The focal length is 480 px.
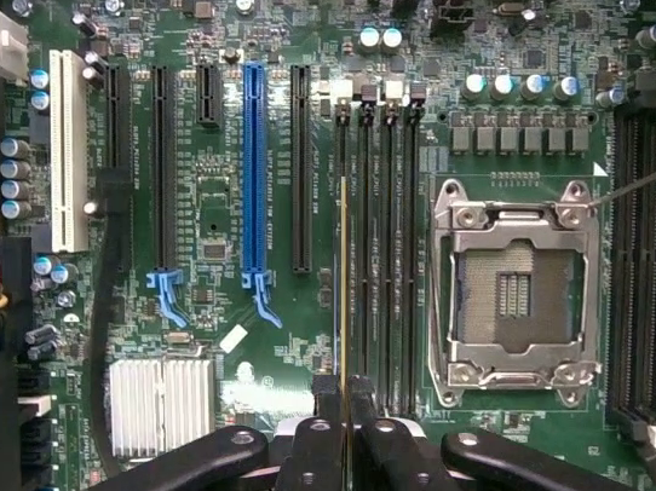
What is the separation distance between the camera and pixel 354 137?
212 mm

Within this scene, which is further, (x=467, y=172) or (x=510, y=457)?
(x=467, y=172)

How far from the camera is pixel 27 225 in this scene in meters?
0.21

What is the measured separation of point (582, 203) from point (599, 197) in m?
0.01

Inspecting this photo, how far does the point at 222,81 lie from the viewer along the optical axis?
21.2 cm

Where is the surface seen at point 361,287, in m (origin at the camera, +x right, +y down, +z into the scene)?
(0.015, 0.019, 0.214)

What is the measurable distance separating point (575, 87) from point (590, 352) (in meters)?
0.12

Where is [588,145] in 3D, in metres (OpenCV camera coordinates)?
(0.114, -0.044, 0.210)

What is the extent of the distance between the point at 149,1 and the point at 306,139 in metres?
0.10

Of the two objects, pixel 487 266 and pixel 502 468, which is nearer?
pixel 502 468

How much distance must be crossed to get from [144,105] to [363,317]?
13.8 centimetres

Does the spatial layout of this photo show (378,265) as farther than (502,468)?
Yes

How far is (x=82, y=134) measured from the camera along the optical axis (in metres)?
0.21

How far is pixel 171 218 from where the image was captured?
212 millimetres

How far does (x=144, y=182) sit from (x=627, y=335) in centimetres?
23.0

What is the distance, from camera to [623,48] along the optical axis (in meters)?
0.22

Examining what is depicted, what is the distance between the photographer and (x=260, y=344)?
0.22 m

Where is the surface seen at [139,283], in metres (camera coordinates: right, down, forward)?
(-0.086, 0.018, 0.215)

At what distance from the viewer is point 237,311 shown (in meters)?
0.22

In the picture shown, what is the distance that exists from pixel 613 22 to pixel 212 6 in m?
0.18

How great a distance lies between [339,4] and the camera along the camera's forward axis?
0.698 feet
